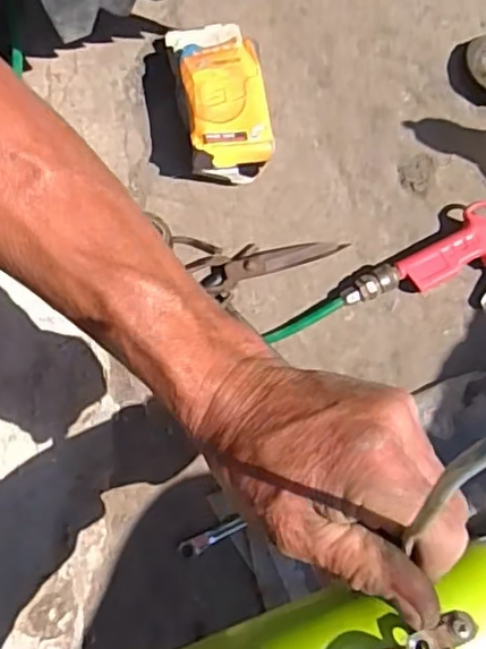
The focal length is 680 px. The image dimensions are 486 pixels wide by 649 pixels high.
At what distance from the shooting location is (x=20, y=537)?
54.8 cm

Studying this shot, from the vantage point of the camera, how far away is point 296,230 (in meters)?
0.64

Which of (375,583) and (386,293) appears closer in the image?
(375,583)

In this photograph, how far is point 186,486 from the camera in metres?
0.59

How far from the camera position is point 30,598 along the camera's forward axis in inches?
21.48

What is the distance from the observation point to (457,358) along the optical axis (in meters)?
0.61

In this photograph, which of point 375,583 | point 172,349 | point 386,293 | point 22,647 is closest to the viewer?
point 375,583

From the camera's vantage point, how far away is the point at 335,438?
0.27 meters

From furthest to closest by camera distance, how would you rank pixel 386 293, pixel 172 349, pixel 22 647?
pixel 386 293 > pixel 22 647 > pixel 172 349

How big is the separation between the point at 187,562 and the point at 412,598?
345 millimetres

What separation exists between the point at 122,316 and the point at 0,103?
0.340 feet

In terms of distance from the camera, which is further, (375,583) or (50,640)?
(50,640)

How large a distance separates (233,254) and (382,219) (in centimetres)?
14.6

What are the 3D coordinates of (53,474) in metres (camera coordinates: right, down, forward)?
(-0.154, 0.122, 0.563)

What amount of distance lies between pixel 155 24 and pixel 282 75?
13.5 centimetres

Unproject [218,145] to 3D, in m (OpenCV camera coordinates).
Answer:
(-0.022, -0.156, 0.594)

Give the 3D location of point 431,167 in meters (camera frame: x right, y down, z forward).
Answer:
(0.182, -0.152, 0.657)

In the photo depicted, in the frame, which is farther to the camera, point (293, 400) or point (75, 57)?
point (75, 57)

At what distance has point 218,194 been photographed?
64.6 centimetres

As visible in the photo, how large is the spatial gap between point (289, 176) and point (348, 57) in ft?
0.47

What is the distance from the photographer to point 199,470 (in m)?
0.59

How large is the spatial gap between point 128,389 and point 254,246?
172 millimetres

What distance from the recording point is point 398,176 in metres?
0.65
